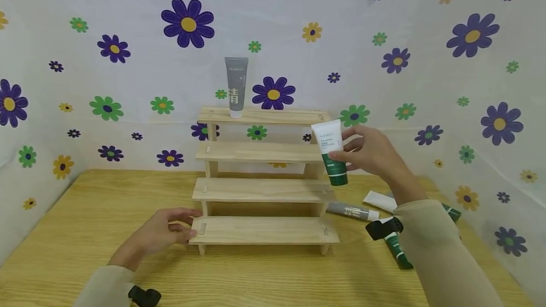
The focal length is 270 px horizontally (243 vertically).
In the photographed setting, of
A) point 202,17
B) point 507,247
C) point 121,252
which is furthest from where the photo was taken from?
point 507,247

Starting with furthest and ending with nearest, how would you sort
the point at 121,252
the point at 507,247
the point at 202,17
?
the point at 507,247 → the point at 202,17 → the point at 121,252

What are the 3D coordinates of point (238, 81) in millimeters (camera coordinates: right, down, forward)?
(-69, -159, 536)

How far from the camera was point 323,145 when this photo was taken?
50.2cm

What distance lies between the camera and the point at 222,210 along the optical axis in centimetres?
62.7

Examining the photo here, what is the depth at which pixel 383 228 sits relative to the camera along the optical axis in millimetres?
422

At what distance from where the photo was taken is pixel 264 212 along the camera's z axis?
2.023ft

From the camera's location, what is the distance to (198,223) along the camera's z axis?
1.817 ft

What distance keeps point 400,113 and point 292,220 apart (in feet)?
1.286

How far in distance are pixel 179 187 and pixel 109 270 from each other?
326 millimetres

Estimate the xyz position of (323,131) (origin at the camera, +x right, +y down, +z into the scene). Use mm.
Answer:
(94, -45, 501)

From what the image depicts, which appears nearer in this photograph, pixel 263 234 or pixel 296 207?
pixel 263 234

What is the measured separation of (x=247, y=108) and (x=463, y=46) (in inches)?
19.00

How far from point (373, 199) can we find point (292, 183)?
0.797 ft

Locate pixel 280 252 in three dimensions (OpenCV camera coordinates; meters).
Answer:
(0.015, 0.228, 0.562)

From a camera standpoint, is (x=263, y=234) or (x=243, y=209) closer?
(x=263, y=234)

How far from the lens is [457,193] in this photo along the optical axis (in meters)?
0.701

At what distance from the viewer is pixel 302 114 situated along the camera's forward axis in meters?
0.613

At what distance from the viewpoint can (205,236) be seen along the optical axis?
0.526 meters

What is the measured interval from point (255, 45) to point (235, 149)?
9.70 inches

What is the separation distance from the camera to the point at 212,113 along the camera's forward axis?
59.1cm

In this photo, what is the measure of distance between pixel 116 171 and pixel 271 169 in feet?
1.421
